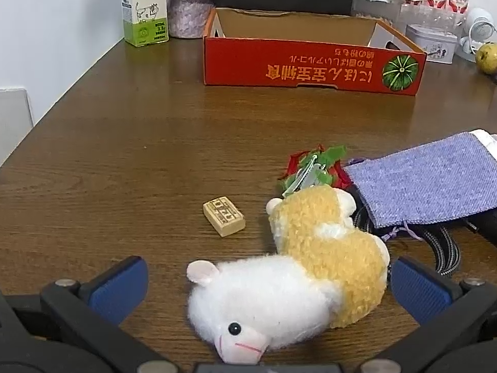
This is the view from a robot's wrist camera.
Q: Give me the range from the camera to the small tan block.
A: around 29.0cm
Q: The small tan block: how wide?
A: around 2.5cm
